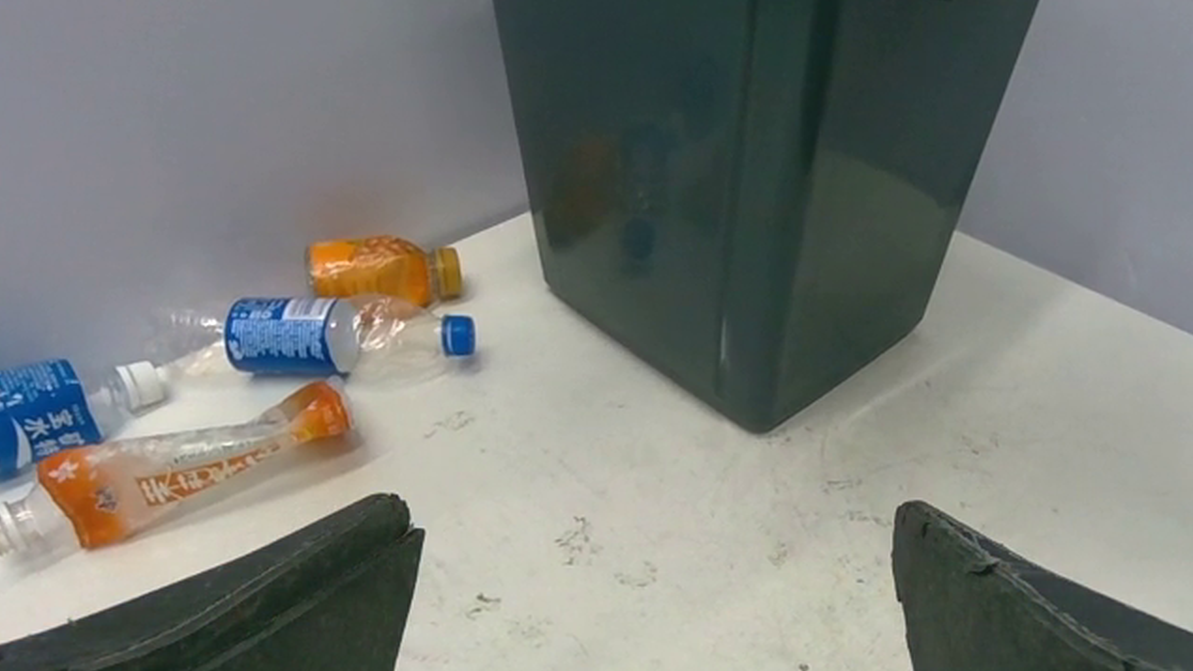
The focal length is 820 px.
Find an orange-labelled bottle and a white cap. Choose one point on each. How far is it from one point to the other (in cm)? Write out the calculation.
Orange-labelled bottle: pixel (386, 265), depth: about 63.4 cm
White cap: pixel (141, 378), depth: about 57.3 cm
Gap across the image: about 17.8 cm
Depth gap = 63.4 - 57.3 = 6.1 cm
Straight-line distance = sqrt(gap across the image^2 + depth gap^2) = sqrt(17.8^2 + 6.1^2) = 18.8 cm
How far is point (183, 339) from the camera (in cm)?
61.1
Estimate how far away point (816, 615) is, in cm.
47.6
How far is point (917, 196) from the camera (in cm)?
52.5
